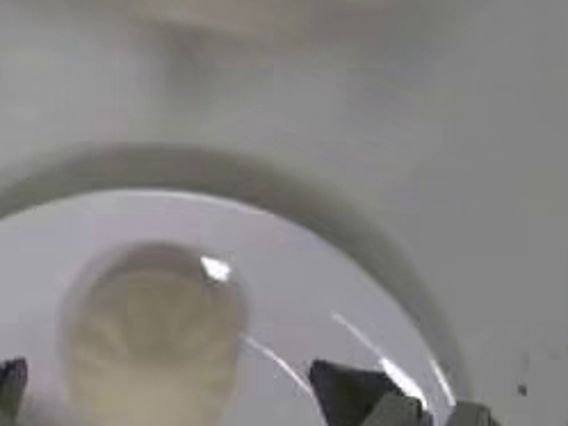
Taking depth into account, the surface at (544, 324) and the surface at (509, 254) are four centimetres apart.
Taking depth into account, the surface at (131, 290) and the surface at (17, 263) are five centimetres apart.
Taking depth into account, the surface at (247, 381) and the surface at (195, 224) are eight centimetres apart.
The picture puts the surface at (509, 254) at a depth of forty-two centimetres.
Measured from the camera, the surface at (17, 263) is thirty-two centimetres away.
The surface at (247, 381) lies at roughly thirty-six centimetres from the camera.
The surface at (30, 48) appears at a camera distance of thirty-five centimetres.
